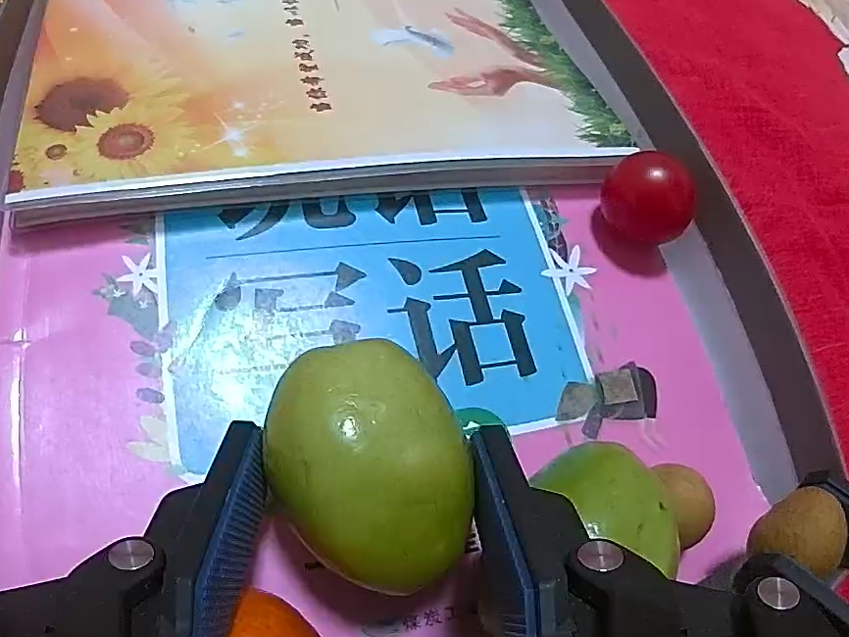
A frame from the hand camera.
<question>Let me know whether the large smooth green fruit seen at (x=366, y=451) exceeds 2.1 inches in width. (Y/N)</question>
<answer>N.</answer>
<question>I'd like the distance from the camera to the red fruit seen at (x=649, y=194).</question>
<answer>Roughly 6.9 inches.</answer>
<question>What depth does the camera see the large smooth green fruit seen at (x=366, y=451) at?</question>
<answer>Roughly 4.1 inches.</answer>
